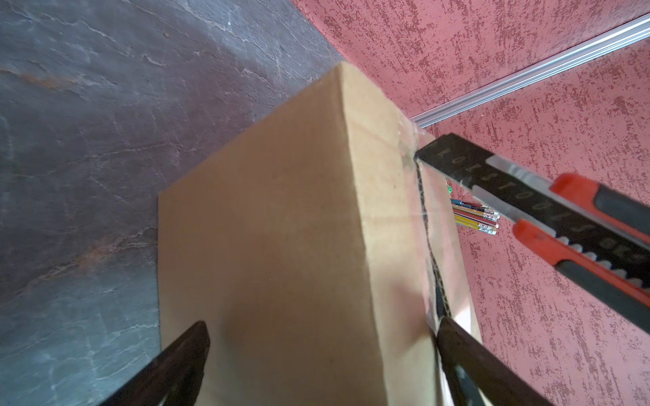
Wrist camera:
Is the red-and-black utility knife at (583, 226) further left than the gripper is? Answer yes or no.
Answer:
No.
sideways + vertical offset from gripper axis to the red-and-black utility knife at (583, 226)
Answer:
Right: 93 mm, up: 44 mm.
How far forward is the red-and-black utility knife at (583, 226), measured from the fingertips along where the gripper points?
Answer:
About 6 mm.
